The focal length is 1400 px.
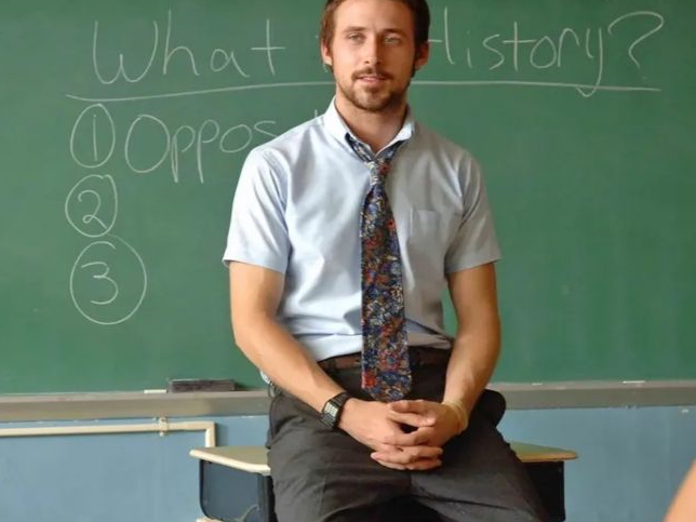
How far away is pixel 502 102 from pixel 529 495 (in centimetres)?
147

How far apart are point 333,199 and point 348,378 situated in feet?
1.25

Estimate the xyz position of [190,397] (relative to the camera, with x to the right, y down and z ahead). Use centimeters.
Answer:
(-41, 36, 363)

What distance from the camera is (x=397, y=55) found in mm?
2933

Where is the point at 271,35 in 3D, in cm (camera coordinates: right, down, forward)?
(-20, -60, 373)

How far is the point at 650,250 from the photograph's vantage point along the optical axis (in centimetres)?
392

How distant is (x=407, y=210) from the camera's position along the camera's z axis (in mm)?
2949

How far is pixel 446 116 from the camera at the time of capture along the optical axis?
382 centimetres

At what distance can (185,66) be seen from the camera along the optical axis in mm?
3680

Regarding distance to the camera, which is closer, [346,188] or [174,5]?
[346,188]

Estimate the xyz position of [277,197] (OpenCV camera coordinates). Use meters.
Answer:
(-0.15, -0.13, 2.91)

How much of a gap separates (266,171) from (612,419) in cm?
145

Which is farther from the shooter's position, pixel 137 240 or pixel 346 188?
pixel 137 240

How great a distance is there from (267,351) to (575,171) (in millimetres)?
1429

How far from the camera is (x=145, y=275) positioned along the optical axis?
3641 millimetres

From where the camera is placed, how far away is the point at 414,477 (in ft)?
8.77

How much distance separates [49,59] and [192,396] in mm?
956

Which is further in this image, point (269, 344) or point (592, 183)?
point (592, 183)

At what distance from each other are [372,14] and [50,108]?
107cm

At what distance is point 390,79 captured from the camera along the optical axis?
2.92m

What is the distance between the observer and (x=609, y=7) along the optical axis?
3906 mm
